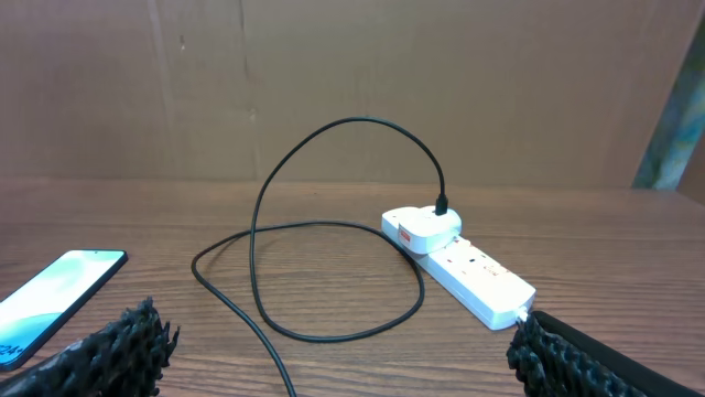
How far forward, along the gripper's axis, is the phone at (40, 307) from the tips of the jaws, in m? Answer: 0.193 metres.
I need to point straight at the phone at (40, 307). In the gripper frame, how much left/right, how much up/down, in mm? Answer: Left by 300 millimetres; down by 168 millimetres.
